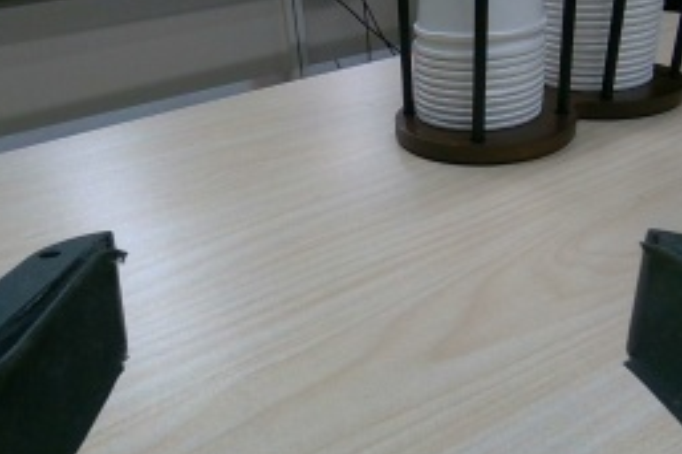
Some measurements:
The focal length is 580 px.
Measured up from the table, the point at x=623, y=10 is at 6.6 cm.
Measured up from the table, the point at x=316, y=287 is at 0.0 cm.
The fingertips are 7.2 cm off the table.
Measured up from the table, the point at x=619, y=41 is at 4.8 cm.
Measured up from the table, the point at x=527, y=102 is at 2.6 cm.
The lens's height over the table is 13.2 cm.
